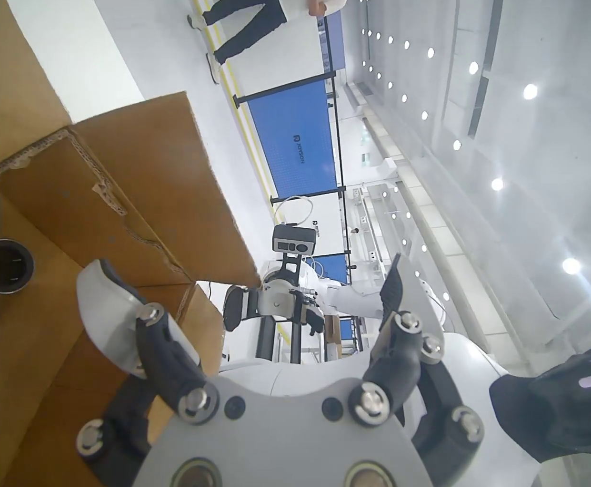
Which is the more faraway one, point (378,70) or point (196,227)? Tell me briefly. Point (378,70), by depth.
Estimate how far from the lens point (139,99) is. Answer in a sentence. That's 45.2 centimeters.
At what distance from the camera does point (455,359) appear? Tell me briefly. Roughly 38.4 centimeters.
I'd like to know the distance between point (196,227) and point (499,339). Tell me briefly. Somewhere around 503.1 centimeters.
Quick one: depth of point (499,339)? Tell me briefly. Somewhere near 358.8 centimeters.
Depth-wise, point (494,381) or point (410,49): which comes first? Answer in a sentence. It's point (494,381).
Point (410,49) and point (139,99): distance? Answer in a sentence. I get 582.2 centimeters.
